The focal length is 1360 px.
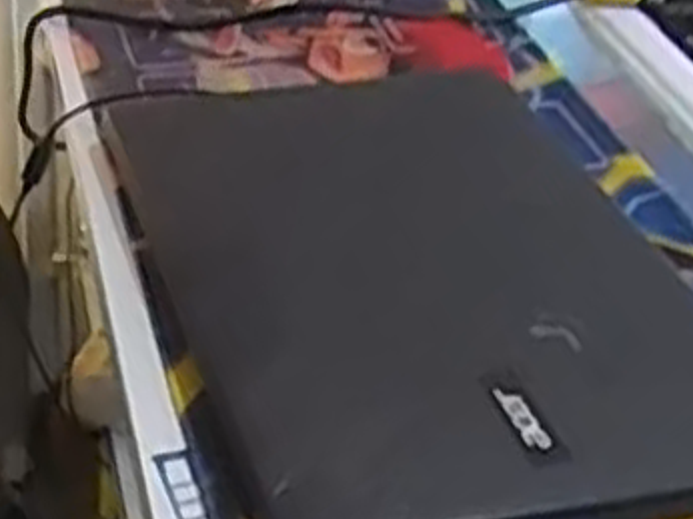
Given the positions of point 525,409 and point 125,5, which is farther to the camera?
point 125,5

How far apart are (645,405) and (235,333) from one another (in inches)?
6.88

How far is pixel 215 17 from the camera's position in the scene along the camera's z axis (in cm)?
89.3

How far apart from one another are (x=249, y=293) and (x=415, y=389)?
0.091 meters

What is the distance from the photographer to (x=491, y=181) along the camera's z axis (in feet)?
2.320

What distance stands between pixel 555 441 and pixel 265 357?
122 millimetres

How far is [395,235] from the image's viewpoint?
647mm

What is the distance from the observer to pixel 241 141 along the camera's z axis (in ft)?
2.339

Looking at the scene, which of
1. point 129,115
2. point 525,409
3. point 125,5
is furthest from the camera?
point 125,5

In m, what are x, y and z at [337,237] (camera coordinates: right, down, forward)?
(-0.005, -0.010, 0.640)

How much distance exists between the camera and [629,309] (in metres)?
0.642

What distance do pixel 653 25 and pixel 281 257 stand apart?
43.6 cm

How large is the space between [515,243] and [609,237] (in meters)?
0.063

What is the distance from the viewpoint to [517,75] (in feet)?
2.811

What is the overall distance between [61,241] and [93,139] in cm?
64.9

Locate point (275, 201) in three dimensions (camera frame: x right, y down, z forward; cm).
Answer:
(-3.5, -2.8, 66.3)

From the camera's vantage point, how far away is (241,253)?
2.092ft

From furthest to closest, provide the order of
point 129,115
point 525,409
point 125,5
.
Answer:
point 125,5, point 129,115, point 525,409

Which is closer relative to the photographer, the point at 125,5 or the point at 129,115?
the point at 129,115

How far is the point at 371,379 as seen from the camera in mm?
570

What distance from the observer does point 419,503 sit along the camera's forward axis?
52.0 cm

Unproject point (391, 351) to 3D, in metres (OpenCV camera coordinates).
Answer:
(0.019, 0.039, 0.586)
